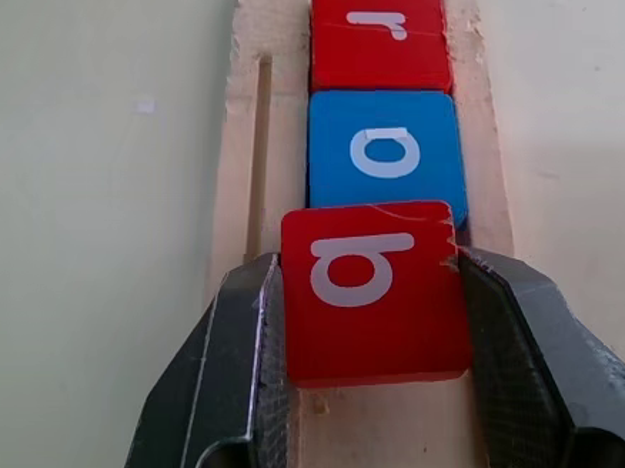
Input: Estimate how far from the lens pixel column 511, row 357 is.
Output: 7 cm.
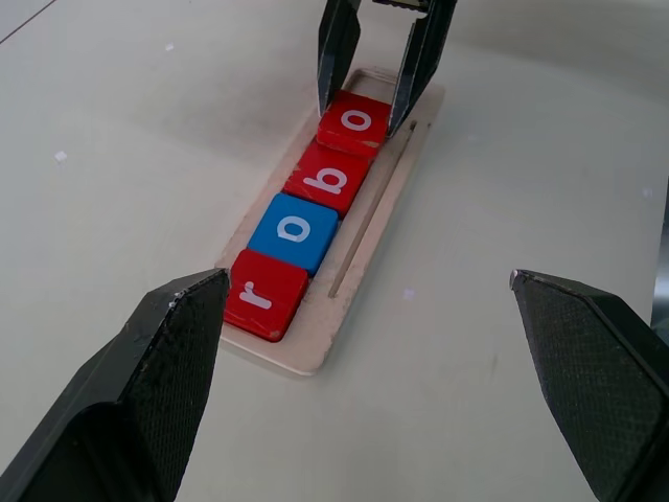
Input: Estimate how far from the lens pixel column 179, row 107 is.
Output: 23 cm.
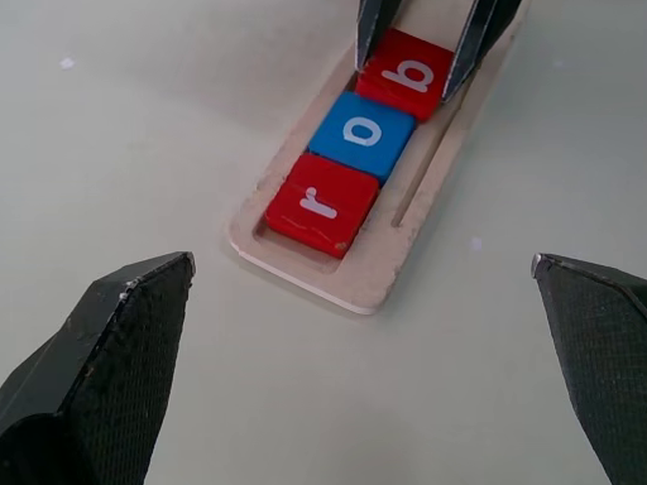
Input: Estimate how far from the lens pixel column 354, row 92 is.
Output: 20 cm.
